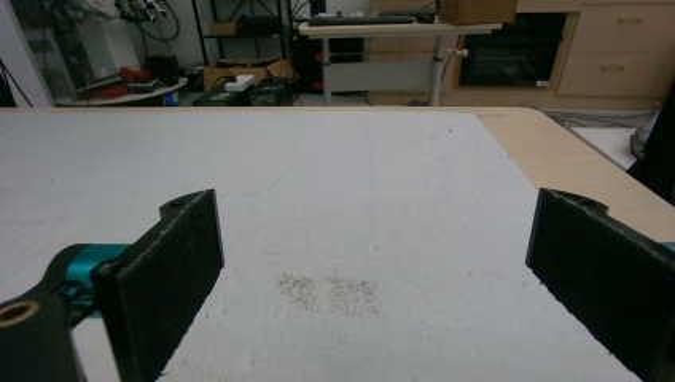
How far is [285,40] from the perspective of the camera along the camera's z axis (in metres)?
3.02

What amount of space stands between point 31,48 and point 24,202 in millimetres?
2910

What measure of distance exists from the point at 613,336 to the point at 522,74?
291.6 centimetres

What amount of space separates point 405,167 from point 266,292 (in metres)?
0.18

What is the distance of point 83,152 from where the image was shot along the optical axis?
38.4 centimetres

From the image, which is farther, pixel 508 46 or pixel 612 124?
pixel 508 46

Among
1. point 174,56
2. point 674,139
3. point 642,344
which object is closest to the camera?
point 642,344

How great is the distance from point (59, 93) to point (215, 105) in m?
1.94

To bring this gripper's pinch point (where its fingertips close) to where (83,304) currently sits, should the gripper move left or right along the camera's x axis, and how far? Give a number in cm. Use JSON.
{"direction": "left", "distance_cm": 5.4}

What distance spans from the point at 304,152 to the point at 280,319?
0.703 ft

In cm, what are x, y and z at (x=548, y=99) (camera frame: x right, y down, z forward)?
(156.4, -67.4, 254.2)

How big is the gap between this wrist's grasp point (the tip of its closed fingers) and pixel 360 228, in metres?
0.13

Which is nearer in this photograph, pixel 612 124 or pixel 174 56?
pixel 612 124

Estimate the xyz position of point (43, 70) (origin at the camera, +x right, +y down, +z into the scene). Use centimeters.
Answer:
(-209.0, -85.5, 245.0)

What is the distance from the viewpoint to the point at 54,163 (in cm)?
35.7

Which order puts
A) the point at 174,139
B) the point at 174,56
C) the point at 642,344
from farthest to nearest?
the point at 174,56, the point at 174,139, the point at 642,344

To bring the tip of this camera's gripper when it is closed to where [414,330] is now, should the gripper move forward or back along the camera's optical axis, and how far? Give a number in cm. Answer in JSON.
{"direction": "forward", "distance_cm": 5.7}

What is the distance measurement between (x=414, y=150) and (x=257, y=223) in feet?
0.62

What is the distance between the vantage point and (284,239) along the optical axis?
235 mm

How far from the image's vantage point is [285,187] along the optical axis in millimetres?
299

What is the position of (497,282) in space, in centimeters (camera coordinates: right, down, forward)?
(9.1, 5.2, 19.5)

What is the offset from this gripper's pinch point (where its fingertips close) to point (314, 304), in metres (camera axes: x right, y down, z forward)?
(-0.021, 0.055, 0.073)

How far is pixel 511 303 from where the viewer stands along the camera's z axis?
18.2 cm

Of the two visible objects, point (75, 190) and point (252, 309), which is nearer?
point (252, 309)

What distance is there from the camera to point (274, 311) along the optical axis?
0.598 feet

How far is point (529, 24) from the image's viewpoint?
2.37 metres

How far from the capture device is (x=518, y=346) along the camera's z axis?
0.524 ft
